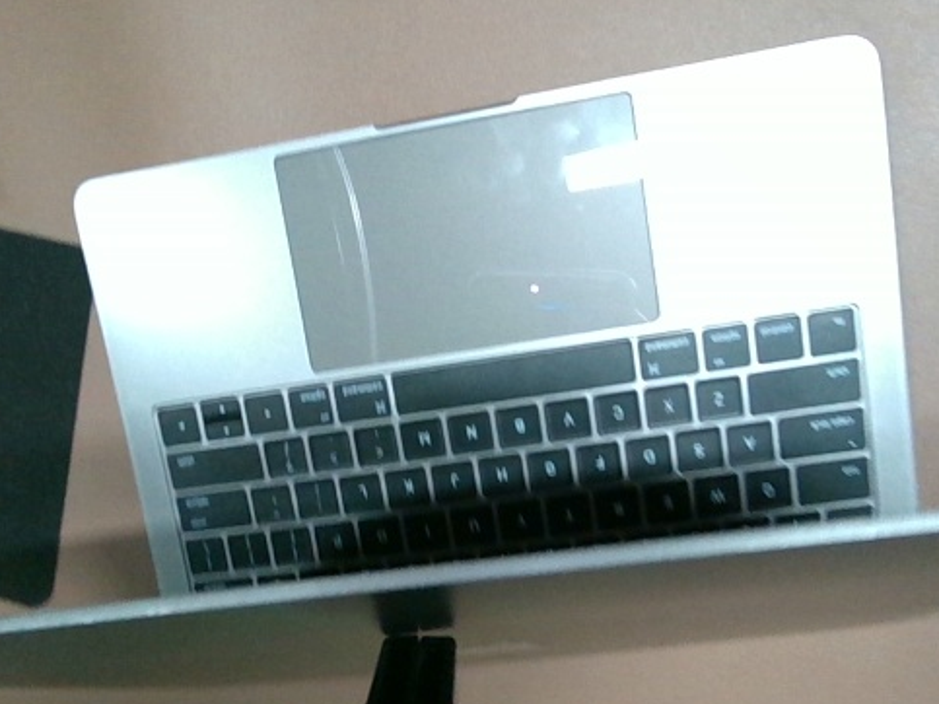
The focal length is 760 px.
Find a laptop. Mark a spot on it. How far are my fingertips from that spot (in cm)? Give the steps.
Where the fingertips would meet: pixel (419, 682), depth ≈ 16.4 cm
Laptop: pixel (549, 329), depth ≈ 28.4 cm
Ahead = object depth - fingertip depth = 28.4 - 16.4 = 12.0 cm
Right of the fingertips ≈ 4.1 cm
Down from the fingertips ≈ -8.8 cm
Straight-line distance = √(ahead² + right² + down²) = √(12.0² + 4.1² + (-8.8)²) = 15.4 cm
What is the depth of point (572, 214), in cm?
27.8
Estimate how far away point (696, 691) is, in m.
0.30
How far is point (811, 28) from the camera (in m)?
0.26
